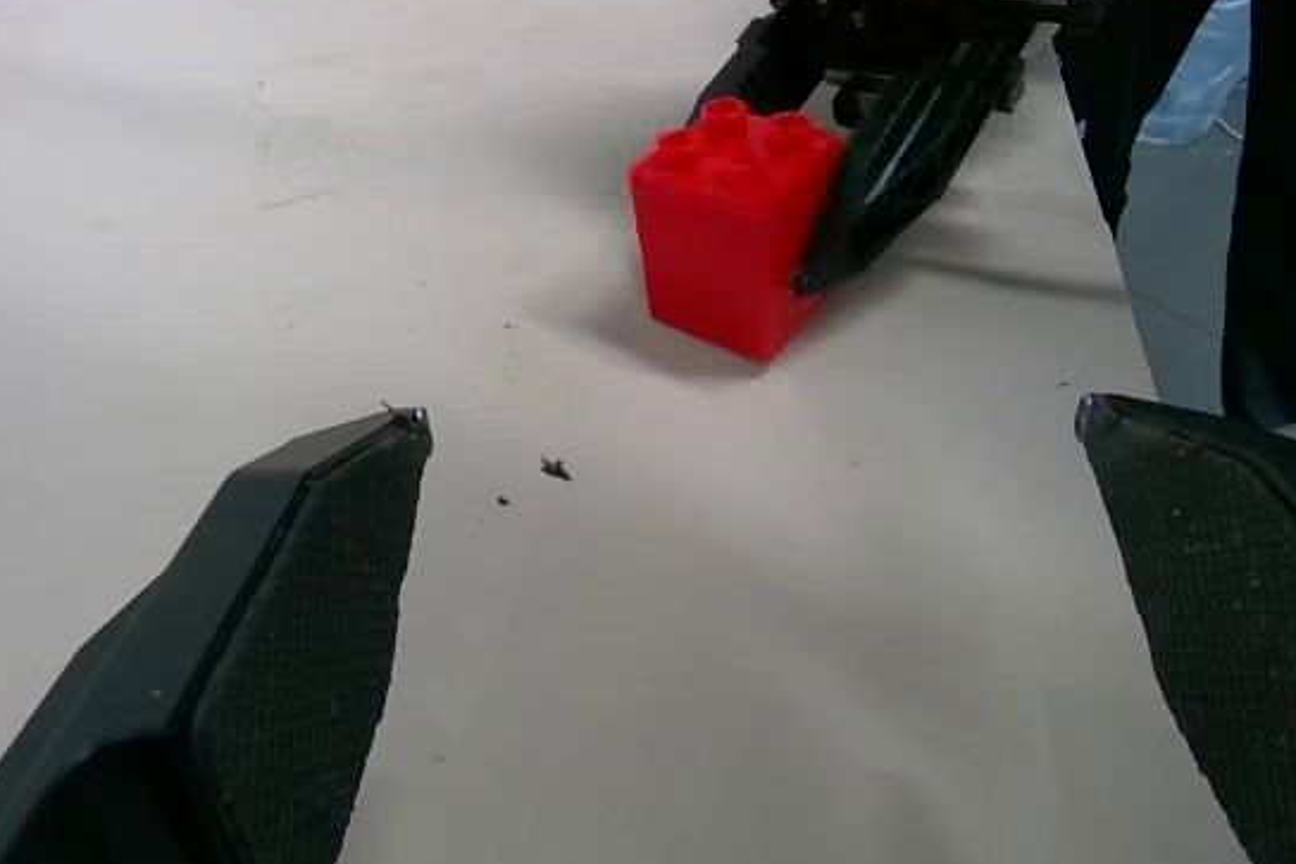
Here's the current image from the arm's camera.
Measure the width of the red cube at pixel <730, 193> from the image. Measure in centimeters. Approx. 3.4 cm
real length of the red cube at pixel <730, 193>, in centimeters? Approx. 4.8 cm
